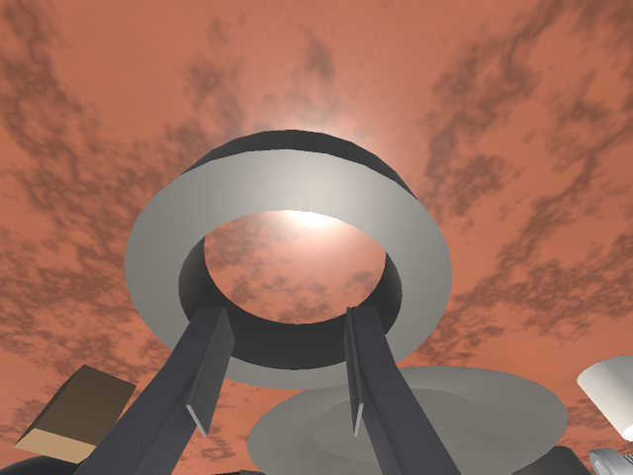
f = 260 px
Depth to the plate seen at (453, 400), please. Answer in cm. Just the number.
17
please estimate depth for the surface at (105, 28)
Answer in cm. Just the number.
7
How far from the camera would you say the surface at (560, 298) is, in cm? Just the number.
12
distance the surface at (249, 58) and the surface at (228, 474)
Answer in cm. Just the number.
31
What's the depth of the cube seen at (77, 416) in this frame, in cm? Just the number.
14
